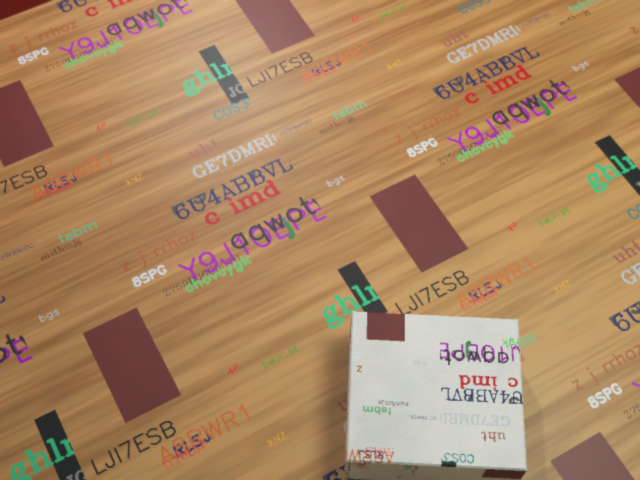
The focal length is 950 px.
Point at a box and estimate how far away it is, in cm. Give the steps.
Pixel: (434, 398)
Opposite edges: (347, 395), (522, 401)
Size in the image = √((522 − 347)² + (401 − 395)²) = 175 px
Actual size ≈ 8.0 cm
Depth = focal length × actual size / size in the image = 950 × 8.0 / 175 = 43.4 cm
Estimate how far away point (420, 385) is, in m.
0.439
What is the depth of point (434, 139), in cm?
54.2
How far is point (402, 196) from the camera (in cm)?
52.3
